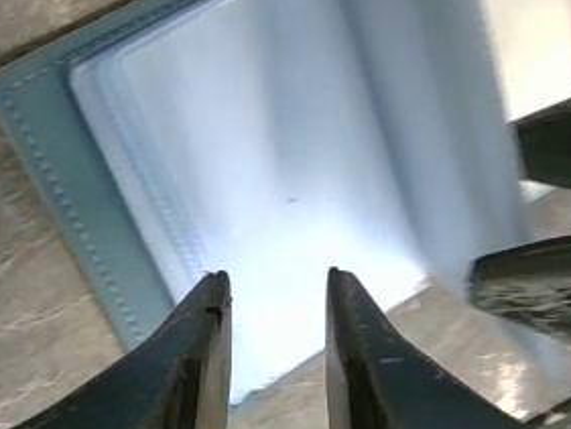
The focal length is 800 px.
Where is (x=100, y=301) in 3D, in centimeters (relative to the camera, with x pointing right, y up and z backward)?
(-4.2, -2.0, -18.1)

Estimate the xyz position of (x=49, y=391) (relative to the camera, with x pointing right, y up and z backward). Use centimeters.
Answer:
(-5.3, -4.0, -18.1)

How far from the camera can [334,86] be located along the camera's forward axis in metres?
0.19

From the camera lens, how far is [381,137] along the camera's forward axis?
20.5 cm

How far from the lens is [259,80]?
18.0 cm

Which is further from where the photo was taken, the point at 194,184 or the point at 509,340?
the point at 509,340

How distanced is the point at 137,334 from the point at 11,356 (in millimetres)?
29

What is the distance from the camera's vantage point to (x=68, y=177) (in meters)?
0.17

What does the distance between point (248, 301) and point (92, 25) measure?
76mm

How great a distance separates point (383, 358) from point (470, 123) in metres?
0.09

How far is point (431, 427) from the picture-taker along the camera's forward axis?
0.260ft

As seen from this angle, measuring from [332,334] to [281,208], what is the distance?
0.07 m

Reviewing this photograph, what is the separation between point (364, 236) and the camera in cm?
21.3

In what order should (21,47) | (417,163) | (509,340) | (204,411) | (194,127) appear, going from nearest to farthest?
(204,411)
(21,47)
(194,127)
(417,163)
(509,340)

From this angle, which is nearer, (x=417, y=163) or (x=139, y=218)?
(x=139, y=218)

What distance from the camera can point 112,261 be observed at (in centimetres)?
17.9

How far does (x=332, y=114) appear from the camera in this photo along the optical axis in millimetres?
195

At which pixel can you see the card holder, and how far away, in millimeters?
(297, 131), 191 millimeters
